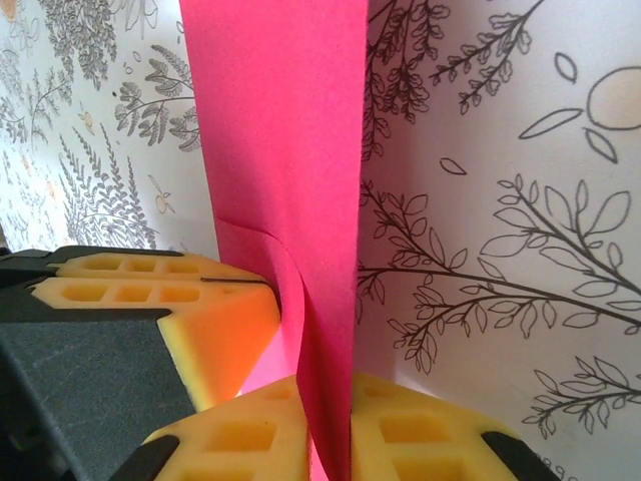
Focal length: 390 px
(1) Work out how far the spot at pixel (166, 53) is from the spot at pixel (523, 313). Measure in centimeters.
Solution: 13.3 cm
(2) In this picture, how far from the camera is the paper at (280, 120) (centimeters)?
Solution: 9.6 cm
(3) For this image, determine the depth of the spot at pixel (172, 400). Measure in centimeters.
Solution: 9.8 cm
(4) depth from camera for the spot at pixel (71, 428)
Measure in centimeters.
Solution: 9.3 cm
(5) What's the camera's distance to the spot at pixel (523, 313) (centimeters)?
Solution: 7.5 cm
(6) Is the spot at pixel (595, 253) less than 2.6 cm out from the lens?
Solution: No
